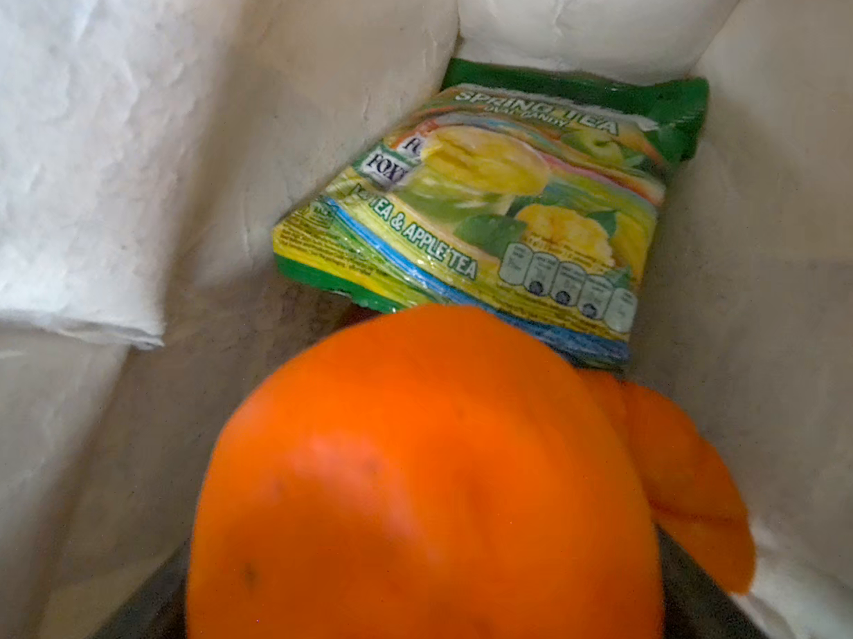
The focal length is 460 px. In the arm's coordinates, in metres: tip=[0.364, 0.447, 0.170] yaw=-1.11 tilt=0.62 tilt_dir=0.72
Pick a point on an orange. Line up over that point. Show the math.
Orange: at (426, 496)
Spot straight below the gripper: (422, 525)
Offset right in the image ≈ 0.007 m
Offset up in the image ≈ 0.017 m
Image right, in the arm's axes = (cos(yaw), sin(yaw)) = (cos(-1.11), sin(-1.11)) = (0.445, -0.896)
Image up, in the arm's axes = (-sin(yaw), cos(yaw)) = (0.896, 0.445)
Move = offset right × image right + offset up × image up = 0.007 × (0.445, -0.896) + 0.017 × (0.896, 0.445) = (0.018, 0.001) m
New position = tip + move = (0.364, 0.447) + (0.018, 0.001) = (0.382, 0.448) m
Length of the move = √(0.018² + 0.001²) = 0.018 m
Lined up before the move (within 0.02 m)? 0.018 < 0.02, so yes
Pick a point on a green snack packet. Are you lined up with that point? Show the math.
Green snack packet: at (498, 208)
Spot straight below the gripper: (422, 525)
Offset right in the image ≈ 0.016 m
Offset up in the image ≈ 0.073 m
Image right, in the arm's axes = (cos(yaw), sin(yaw)) = (cos(-1.11), sin(-1.11)) = (0.445, -0.896)
Image up, in the arm's axes = (-sin(yaw), cos(yaw)) = (0.896, 0.445)
Move = offset right × image right + offset up × image up = 0.016 × (0.445, -0.896) + 0.073 × (0.896, 0.445) = (0.073, 0.018) m
New position = tip + move = (0.364, 0.447) + (0.073, 0.018) = (0.437, 0.465) m
Length of the move = √(0.073² + 0.018²) = 0.075 m
Lined up (within 0.02 m)? 0.075 ≥ 0.02, so no
